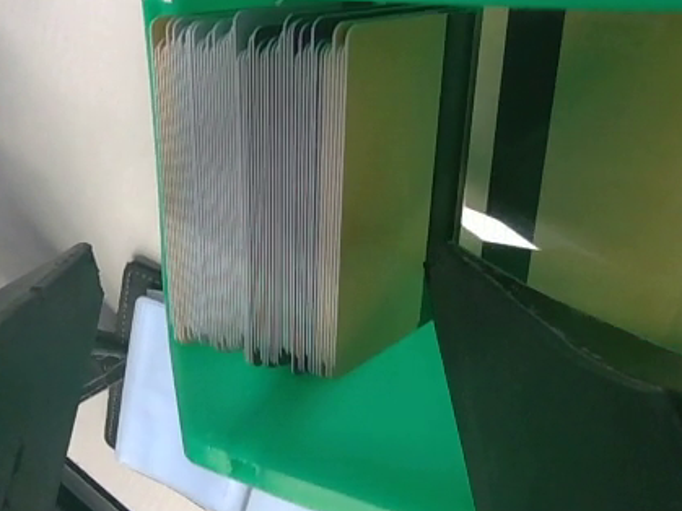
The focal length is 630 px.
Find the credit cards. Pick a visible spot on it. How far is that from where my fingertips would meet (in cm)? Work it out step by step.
Where the fingertips would meet: at (255, 248), depth ≈ 14.9 cm
Credit cards: at (285, 187), depth ≈ 14.0 cm
Ahead = object depth − fingertip depth = 14.0 − 14.9 = -0.9 cm
Right of the fingertips ≈ 0.7 cm
Down from the fingertips ≈ -1.5 cm
Total distance = √(ahead² + right² + down²) = √((-0.9)² + 0.7² + (-1.5)²) = 1.9 cm
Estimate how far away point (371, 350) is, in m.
0.157
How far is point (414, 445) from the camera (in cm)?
14.0
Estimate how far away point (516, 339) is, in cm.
9.6
